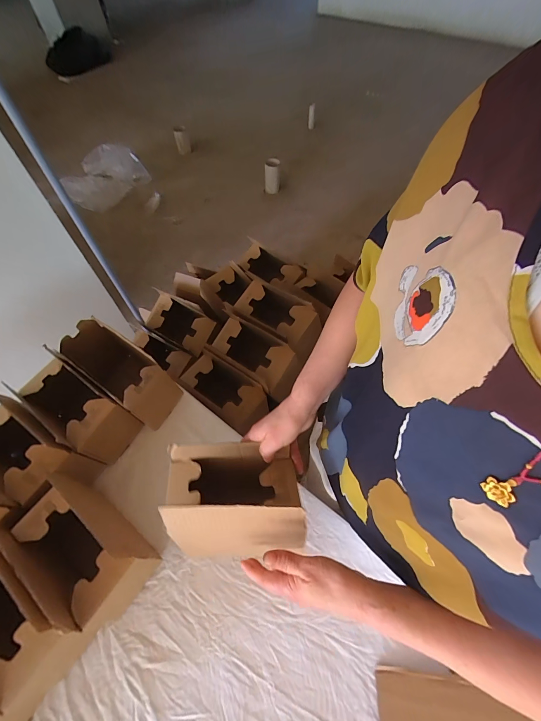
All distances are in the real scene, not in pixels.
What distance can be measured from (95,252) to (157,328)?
268 millimetres

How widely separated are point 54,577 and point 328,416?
0.470 metres

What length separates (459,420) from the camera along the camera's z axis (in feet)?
0.665

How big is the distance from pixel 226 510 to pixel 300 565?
109 millimetres

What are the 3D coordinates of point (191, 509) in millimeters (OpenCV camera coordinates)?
(-99, 188, 390)

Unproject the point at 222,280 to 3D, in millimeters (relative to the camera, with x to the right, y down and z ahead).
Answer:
(-169, -285, 1096)

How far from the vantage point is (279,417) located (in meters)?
0.428

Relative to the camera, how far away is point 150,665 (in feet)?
1.633

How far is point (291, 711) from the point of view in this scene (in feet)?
1.531

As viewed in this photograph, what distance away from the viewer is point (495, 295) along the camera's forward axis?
17.5 cm

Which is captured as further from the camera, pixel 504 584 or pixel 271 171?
pixel 271 171

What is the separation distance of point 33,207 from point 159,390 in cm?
51.0

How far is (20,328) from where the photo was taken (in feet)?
2.938

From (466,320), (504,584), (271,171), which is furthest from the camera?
(271,171)

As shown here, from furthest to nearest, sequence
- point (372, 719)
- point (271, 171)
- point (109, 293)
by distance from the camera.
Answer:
point (271, 171), point (109, 293), point (372, 719)

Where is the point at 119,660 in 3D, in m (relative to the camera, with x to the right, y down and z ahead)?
(-0.246, 0.488, 0.503)

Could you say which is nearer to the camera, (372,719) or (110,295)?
(372,719)

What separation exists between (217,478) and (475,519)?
0.432 metres

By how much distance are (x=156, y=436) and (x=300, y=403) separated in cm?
41.3

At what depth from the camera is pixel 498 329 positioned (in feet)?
0.568

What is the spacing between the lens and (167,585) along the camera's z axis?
0.552 m

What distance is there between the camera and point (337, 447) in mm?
406

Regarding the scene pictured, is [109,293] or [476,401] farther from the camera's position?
[109,293]
